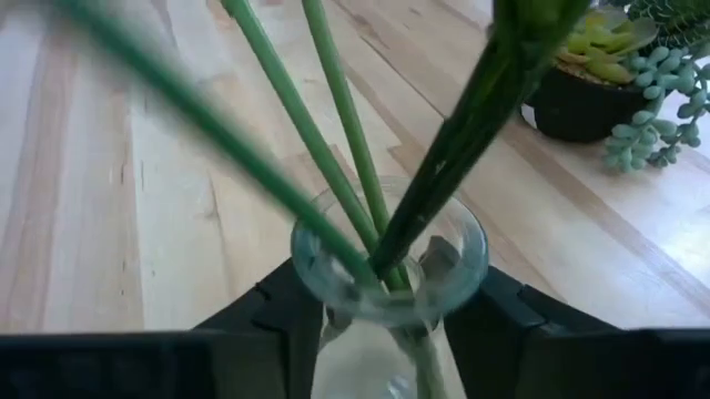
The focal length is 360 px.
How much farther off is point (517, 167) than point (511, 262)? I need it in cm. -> 4.9 cm
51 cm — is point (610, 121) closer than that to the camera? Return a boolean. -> True
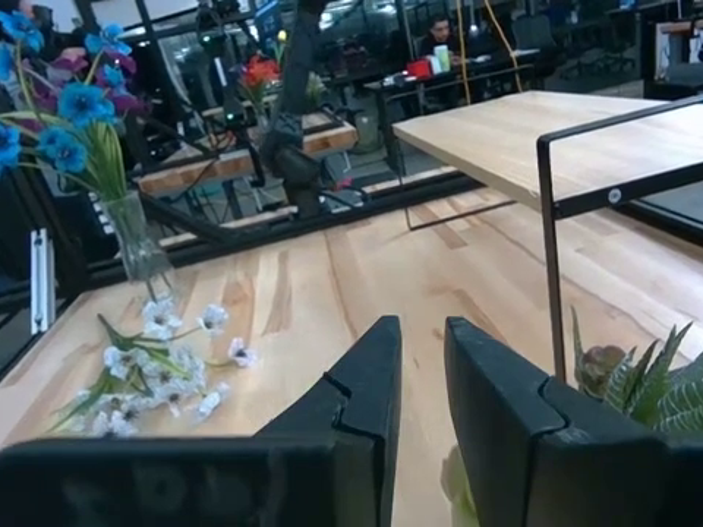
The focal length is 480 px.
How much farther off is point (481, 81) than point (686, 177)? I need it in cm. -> 417.5 cm
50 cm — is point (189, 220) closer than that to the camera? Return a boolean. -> False
